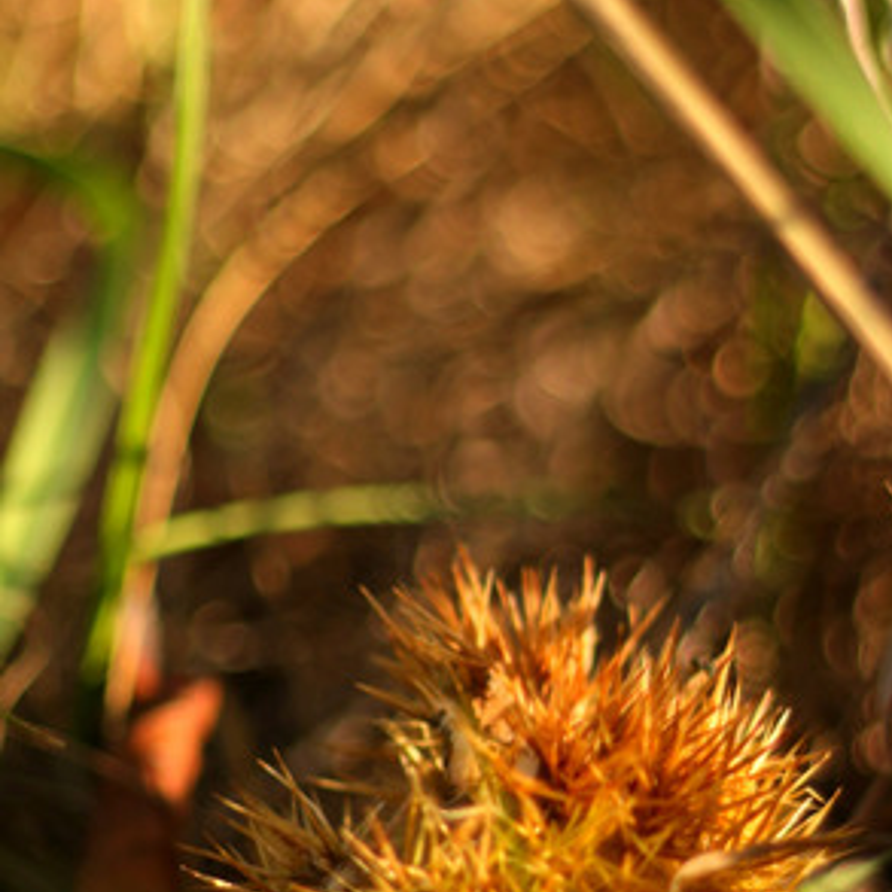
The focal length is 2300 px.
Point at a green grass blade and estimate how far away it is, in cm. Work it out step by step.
Position in the image: (339, 512)
Opposite edges: (135, 537), (582, 497)
Size in pixels = sqrt((582 - 135)^2 + (537 - 497)^2) = 449 px
True size: about 5.7 cm
Distance from the camera = focal length * true size / size in pixels = 2300 * 5.7 / 449 = 29.2 cm
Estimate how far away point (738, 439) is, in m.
0.329
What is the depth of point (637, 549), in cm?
32.3
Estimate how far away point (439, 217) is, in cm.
36.2
